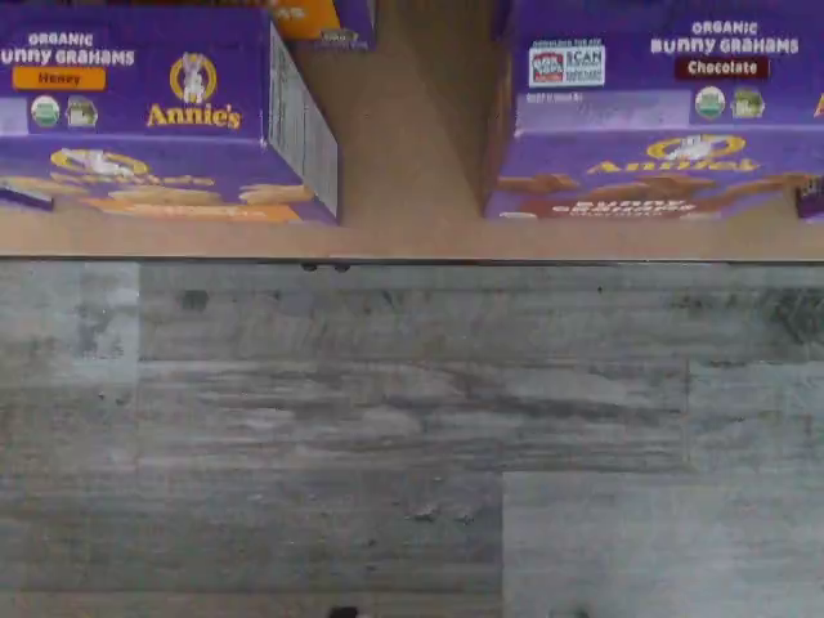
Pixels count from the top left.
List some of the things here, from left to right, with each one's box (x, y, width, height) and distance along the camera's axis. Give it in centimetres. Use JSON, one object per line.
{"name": "purple cracker box", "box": [0, 5, 339, 219], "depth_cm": 26.1}
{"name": "purple cracker box", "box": [485, 0, 339, 220], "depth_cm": 25.6}

